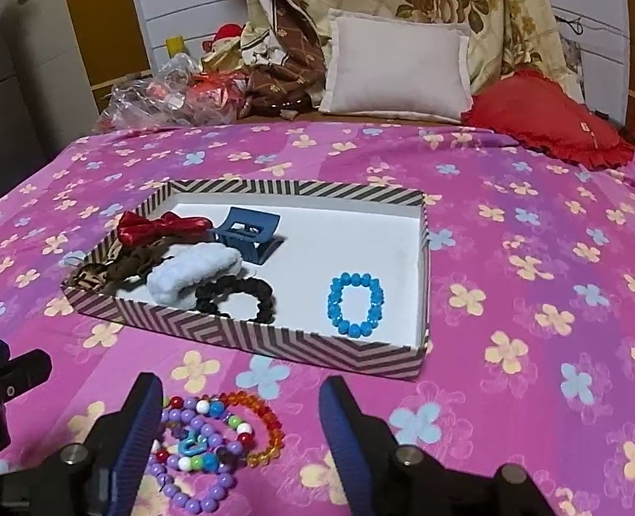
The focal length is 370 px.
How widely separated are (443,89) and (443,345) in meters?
0.807

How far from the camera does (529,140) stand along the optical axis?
0.639 meters

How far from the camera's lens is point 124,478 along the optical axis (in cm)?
6.5

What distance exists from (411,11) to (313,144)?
686 millimetres

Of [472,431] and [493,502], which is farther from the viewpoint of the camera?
[472,431]

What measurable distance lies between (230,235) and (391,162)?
12.12 inches

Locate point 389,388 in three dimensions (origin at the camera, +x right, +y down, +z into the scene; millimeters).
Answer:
(54, 90, 247)

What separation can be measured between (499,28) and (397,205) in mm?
838

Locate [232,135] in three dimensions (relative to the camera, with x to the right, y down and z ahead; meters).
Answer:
(-0.172, -0.265, 0.746)

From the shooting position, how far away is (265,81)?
3.082 ft

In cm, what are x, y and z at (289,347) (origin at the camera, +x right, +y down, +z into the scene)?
(-1.9, 6.3, 25.7)

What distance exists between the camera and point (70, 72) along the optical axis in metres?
1.259

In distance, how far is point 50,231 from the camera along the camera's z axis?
0.477m

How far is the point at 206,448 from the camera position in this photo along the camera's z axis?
20.3 centimetres

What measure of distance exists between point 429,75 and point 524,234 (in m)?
0.654

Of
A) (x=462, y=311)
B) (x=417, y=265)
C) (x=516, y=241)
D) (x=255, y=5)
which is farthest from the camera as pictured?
(x=255, y=5)

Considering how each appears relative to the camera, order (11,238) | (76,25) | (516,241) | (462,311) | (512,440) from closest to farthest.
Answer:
1. (512,440)
2. (462,311)
3. (516,241)
4. (11,238)
5. (76,25)

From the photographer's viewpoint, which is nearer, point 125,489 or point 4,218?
point 125,489

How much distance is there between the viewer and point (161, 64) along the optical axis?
47.17 inches

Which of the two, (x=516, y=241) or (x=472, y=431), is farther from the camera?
(x=516, y=241)

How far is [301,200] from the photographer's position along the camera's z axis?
17.51 inches

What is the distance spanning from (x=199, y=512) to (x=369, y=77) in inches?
38.87

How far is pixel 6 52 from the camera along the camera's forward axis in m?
0.928
